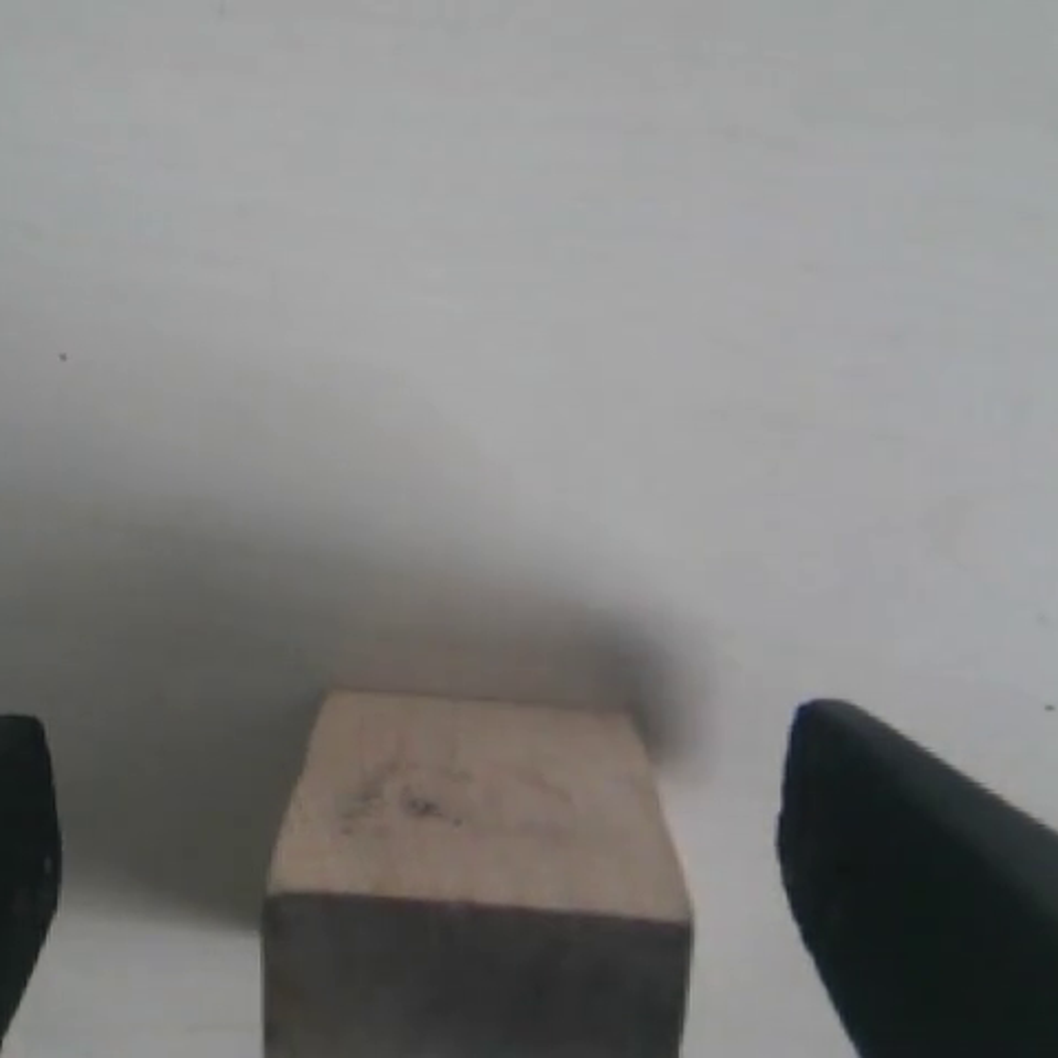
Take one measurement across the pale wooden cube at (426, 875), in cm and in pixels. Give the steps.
Real span ~ 3.9 cm
Edges: (272, 875), (679, 875)
Span in pixels = 679 - 272 = 407 px
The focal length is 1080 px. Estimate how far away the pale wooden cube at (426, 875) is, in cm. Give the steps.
Depth = focal length * real span / span in pixels = 1080 * 3.9 / 407 = 10.3 cm
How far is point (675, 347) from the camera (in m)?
0.128
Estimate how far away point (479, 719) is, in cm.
13.5
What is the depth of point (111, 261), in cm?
13.0
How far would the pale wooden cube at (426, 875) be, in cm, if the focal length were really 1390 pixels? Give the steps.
Depth = focal length * real span / span in pixels = 1390 * 3.9 / 407 = 13.3 cm
